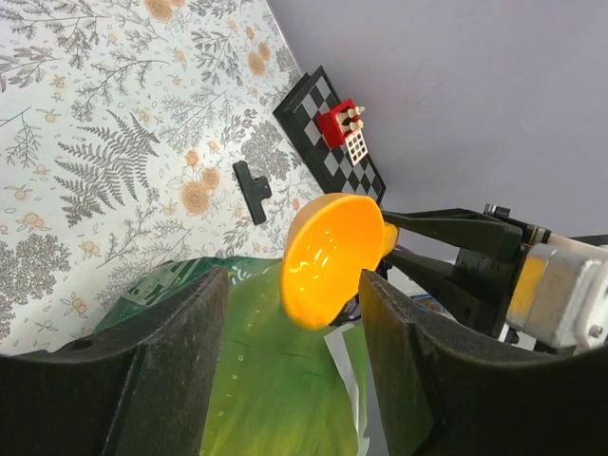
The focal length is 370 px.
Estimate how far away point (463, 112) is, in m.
0.686
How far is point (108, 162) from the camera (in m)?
0.427
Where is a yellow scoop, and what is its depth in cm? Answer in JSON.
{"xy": [338, 237], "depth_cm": 21.4}
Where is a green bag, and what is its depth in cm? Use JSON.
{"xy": [288, 394], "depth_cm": 25.2}
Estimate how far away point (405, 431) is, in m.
0.087
